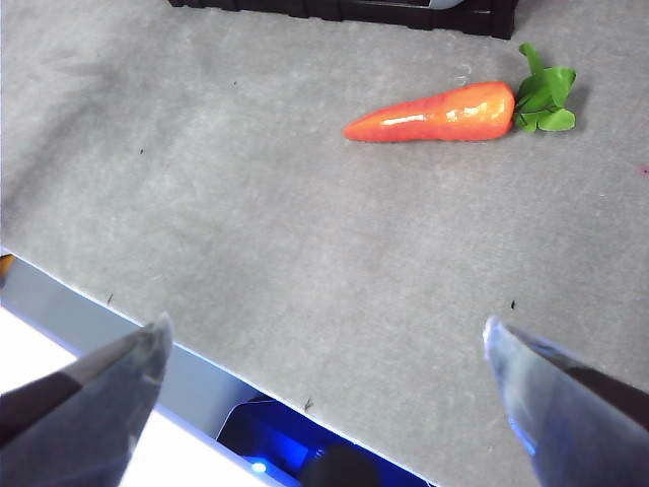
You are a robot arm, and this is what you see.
the carrot at (474, 112) along-axis offset from the gripper tips:
24.1 cm
the carrot at (474, 112) lateral offset from the gripper axis:
10.7 cm right
